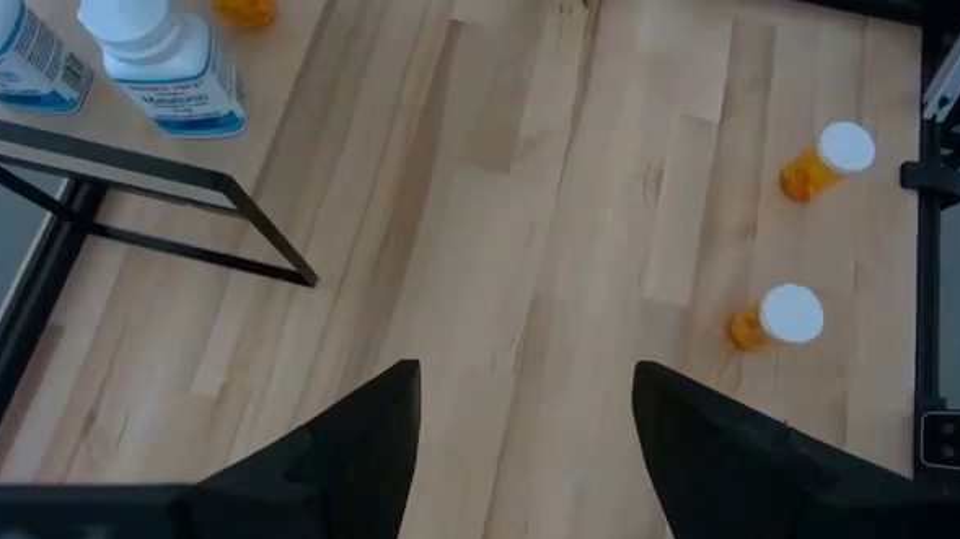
[request] Which way and how far, horizontally and vertically, to line the fingers up with the white bottle located at 167,65? Spell it out.
[reply] left seventeen centimetres, up eight centimetres
[request] Tool tip moves 30 centimetres along its heading. Still short of the white bottle located at 167,65 afterwards? Yes or no?
[reply] no
